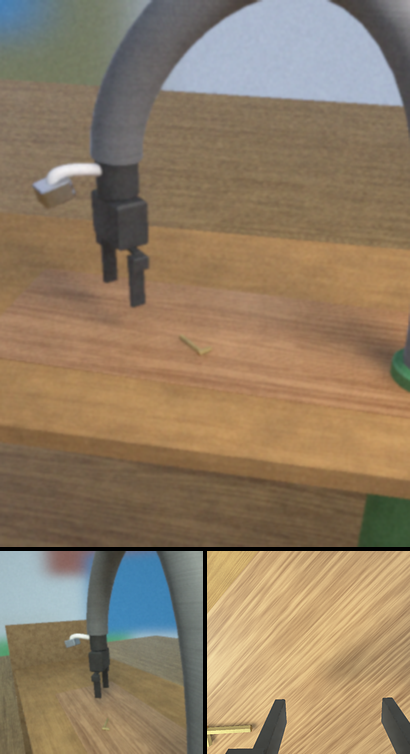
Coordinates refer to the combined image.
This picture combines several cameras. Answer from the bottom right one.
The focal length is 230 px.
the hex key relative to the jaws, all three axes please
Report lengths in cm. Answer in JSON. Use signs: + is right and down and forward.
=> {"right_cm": -10.5, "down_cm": 4.3, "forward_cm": 3.9}
